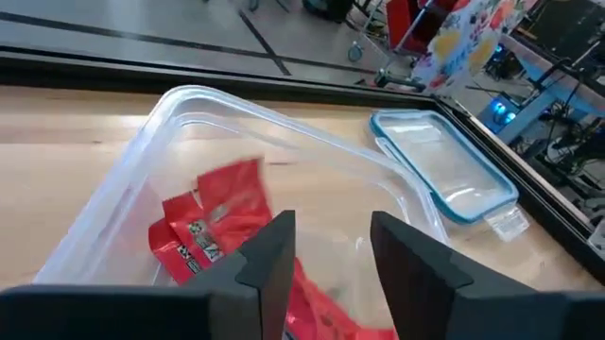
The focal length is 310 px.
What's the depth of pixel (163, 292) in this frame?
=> approx. 0.035 m
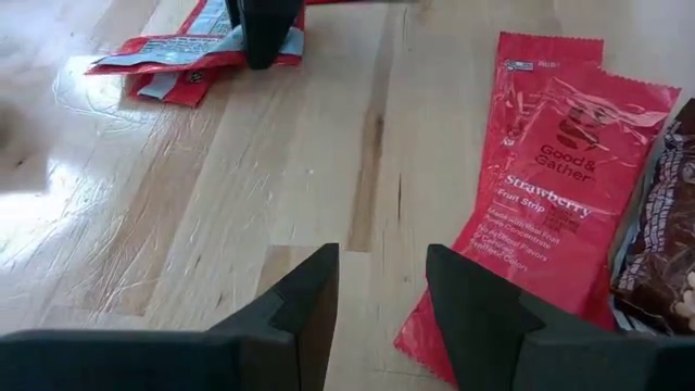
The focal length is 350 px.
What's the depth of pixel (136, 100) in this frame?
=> approx. 0.205 m
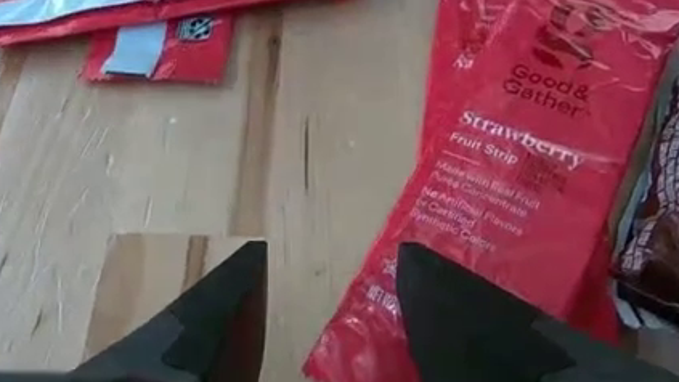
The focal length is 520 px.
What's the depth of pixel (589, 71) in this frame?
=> approx. 0.149 m
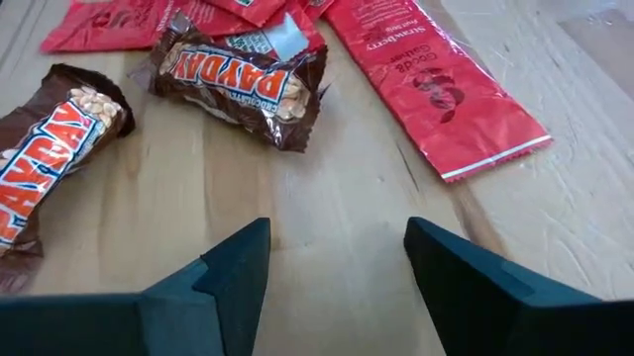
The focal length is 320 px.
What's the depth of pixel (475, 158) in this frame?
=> approx. 0.119 m
